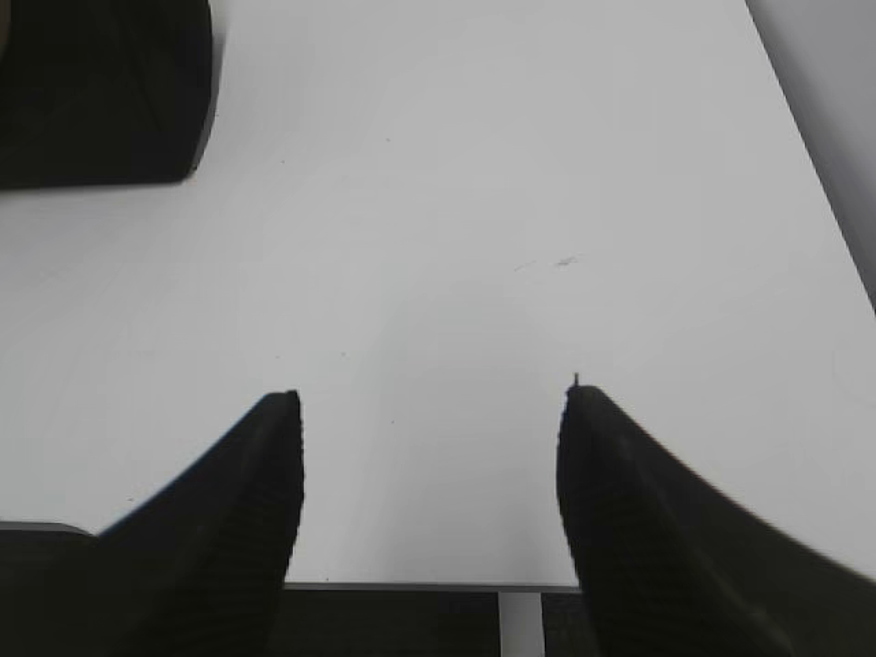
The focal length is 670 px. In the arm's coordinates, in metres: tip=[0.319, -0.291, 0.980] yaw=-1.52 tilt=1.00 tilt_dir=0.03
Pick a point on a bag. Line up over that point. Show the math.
Bag: at (96, 96)
Spot straight below the gripper: (413, 626)
Offset right in the picture ≈ -0.182 m
Offset up in the picture ≈ 0.267 m
Picture right, in the arm's axes = (cos(yaw), sin(yaw)) = (cos(-1.52), sin(-1.52)) = (0.051, -0.999)
Picture up, in the arm's axes = (-sin(yaw), cos(yaw)) = (0.999, 0.051)
Move = offset right · picture right + offset up · picture up = -0.182 · (0.051, -0.999) + 0.267 · (0.999, 0.051) = (0.257, 0.195) m
Target = tip + move = (0.319, -0.291) + (0.257, 0.195) = (0.576, -0.096) m
Distance to move = √(0.257² + 0.195²) = 0.323 m
Lined up already (within 0.02 m)? 0.323 ≥ 0.02, so no
